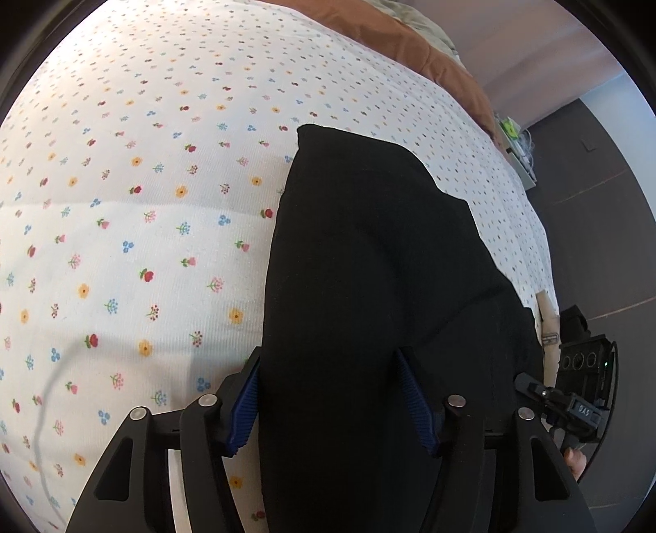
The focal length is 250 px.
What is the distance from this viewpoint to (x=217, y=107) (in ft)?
0.47

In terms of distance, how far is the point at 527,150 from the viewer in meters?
1.03

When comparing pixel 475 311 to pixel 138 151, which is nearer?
pixel 138 151

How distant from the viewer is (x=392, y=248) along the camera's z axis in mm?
150

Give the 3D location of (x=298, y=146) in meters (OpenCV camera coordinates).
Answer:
(-0.023, -0.100, 0.165)

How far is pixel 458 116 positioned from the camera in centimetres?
38.9

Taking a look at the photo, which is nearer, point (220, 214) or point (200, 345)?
point (200, 345)

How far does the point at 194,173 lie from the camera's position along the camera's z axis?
12.1 cm

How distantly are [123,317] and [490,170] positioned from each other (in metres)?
0.57

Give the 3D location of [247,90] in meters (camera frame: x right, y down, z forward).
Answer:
(-0.070, -0.165, 0.161)

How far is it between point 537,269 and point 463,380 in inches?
16.12

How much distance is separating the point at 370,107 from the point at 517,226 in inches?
14.04

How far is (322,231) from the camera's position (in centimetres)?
12.7

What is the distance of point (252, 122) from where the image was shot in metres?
0.15

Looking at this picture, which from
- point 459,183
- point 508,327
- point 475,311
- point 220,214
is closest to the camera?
point 220,214

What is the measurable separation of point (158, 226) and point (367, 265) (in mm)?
111

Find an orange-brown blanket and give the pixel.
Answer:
[442,61]

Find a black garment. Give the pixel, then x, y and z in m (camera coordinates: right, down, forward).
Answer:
[369,287], at (0.020, 0.002, 0.125)

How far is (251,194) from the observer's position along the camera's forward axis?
0.14 metres
